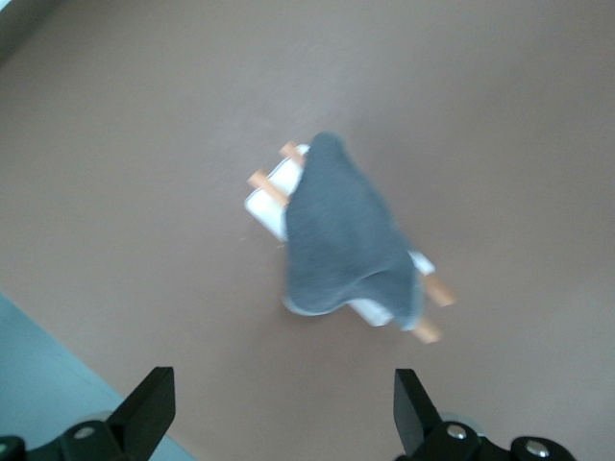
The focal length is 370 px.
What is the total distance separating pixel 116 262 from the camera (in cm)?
46.3

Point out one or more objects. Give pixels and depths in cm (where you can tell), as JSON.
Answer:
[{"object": "towel", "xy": [340, 240]}, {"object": "rack", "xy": [264, 204], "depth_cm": 46.6}]

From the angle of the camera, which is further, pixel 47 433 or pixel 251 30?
pixel 47 433

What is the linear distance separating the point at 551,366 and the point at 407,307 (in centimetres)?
30.4

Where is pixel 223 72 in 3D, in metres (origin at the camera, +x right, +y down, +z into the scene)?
(-0.105, -0.196, 0.448)

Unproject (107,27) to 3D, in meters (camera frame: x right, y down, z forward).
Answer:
(-0.239, -0.244, 0.434)

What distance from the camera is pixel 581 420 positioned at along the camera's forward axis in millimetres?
531

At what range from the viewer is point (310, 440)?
506 millimetres

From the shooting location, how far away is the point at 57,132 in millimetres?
442

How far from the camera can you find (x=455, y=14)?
1.505 feet

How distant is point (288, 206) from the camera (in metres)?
0.420

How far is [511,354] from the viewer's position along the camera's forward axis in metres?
0.512

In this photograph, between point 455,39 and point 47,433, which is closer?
point 455,39

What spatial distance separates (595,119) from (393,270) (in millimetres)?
358

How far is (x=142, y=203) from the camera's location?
18.02 inches

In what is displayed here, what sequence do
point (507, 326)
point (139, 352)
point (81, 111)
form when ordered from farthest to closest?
point (507, 326) > point (139, 352) > point (81, 111)

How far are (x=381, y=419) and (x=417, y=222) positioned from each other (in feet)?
0.901

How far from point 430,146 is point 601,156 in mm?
234
